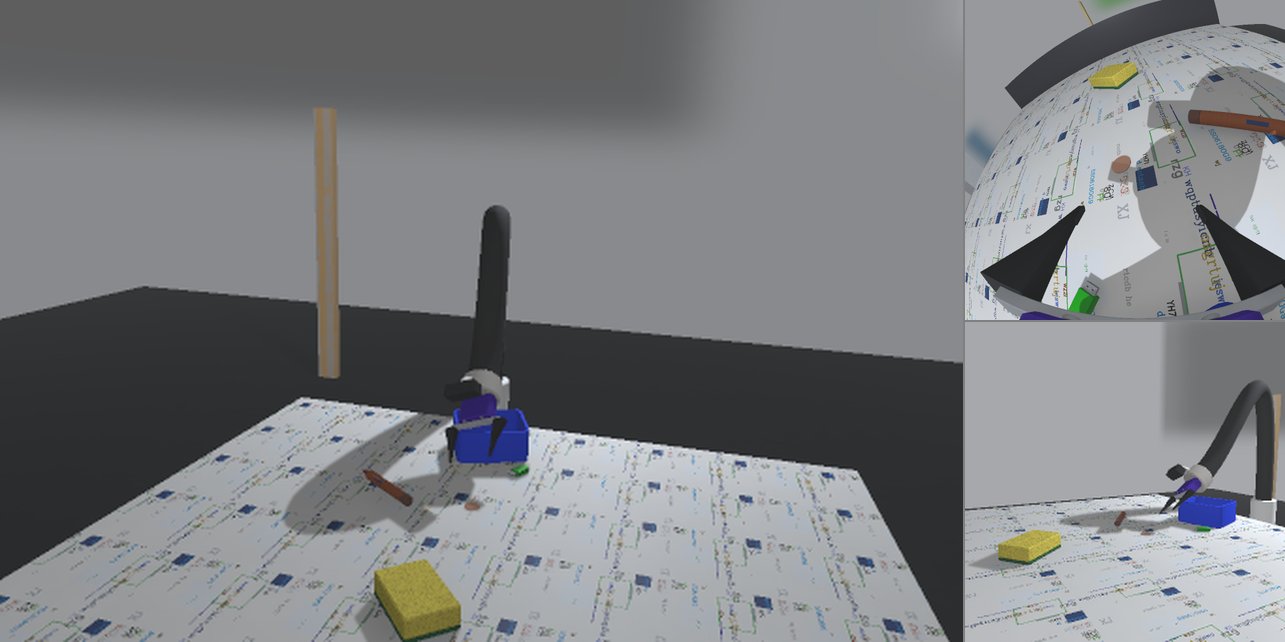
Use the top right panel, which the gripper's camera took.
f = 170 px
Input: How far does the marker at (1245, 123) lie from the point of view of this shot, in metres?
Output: It's about 0.138 metres away.
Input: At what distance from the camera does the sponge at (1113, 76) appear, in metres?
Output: Depth: 0.321 metres.
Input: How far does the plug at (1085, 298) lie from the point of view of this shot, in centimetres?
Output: That's 10.3 centimetres.
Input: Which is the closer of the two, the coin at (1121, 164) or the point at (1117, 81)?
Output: The nearer one is the coin at (1121, 164).
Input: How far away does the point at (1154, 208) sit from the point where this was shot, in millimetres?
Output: About 144 millimetres from the camera.
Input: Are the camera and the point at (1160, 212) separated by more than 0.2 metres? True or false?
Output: False
